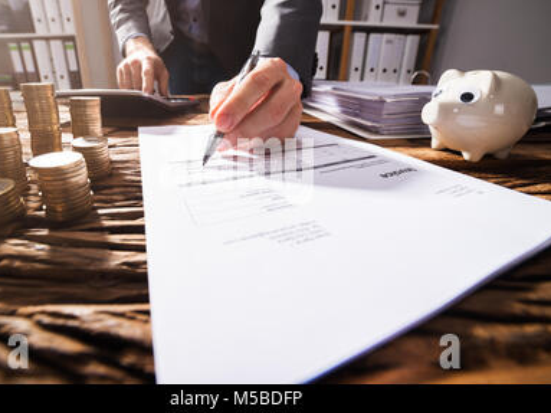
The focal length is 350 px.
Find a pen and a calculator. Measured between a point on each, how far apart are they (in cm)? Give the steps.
Pen: pixel (238, 81), depth: about 31.2 cm
Calculator: pixel (134, 102), depth: about 40.0 cm
Gap across the image: about 11.9 cm
Depth gap = 40.0 - 31.2 = 8.8 cm
Total distance = sqrt(gap across the image^2 + depth gap^2) = sqrt(11.9^2 + 8.8^2) = 14.8 cm
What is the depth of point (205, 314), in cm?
13.2
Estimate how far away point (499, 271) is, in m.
0.151
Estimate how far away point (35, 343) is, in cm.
12.8
